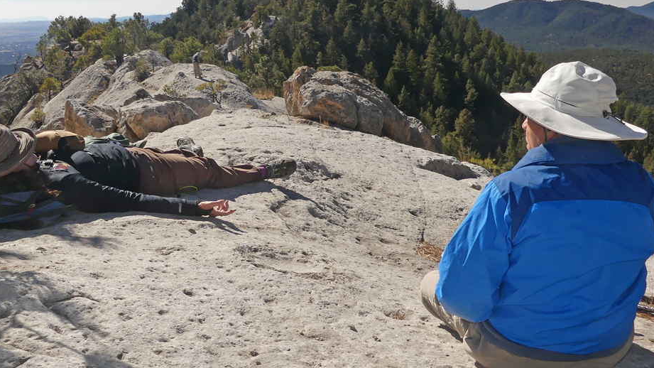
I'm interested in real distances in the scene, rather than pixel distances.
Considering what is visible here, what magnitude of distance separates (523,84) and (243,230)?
50.7m

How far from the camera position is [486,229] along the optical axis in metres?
2.05

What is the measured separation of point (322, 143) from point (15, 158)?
4480 millimetres

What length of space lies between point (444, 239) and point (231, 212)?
246cm

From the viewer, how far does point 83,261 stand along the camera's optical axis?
3073 mm

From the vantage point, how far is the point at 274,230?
431cm

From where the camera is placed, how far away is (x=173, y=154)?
188 inches

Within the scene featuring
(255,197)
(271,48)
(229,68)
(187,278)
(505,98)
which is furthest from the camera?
(271,48)

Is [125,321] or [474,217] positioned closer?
[474,217]

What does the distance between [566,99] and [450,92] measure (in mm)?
47375

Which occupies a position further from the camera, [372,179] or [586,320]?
[372,179]

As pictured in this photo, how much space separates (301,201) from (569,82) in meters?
3.38

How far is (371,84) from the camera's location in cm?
1272

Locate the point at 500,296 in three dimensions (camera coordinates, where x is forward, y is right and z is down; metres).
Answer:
(2.23, 0.79, 0.51)

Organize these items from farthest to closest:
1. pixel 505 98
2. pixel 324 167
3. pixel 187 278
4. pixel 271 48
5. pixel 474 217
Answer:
1. pixel 271 48
2. pixel 324 167
3. pixel 187 278
4. pixel 505 98
5. pixel 474 217

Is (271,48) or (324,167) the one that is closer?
(324,167)

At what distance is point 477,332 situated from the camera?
2.40 m

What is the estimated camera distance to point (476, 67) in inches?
1935

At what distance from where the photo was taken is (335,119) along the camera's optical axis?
10632mm

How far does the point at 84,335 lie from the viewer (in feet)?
7.81

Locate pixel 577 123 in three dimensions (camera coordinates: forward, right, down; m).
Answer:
(2.10, 1.08, -0.26)

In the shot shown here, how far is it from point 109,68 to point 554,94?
17375 millimetres

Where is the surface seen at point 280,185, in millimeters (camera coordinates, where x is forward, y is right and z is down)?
(5495, -531, 8)
